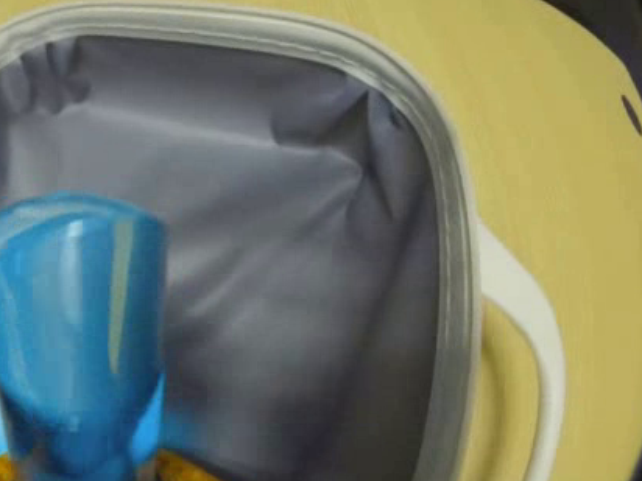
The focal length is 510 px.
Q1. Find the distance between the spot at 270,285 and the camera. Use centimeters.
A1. 19.1 cm

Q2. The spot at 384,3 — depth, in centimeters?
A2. 32.5 cm

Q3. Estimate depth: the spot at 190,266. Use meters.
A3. 0.193 m

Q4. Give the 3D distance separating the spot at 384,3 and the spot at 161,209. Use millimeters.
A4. 250 mm

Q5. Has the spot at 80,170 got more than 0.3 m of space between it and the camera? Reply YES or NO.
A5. NO

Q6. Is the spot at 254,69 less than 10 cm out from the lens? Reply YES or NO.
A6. NO

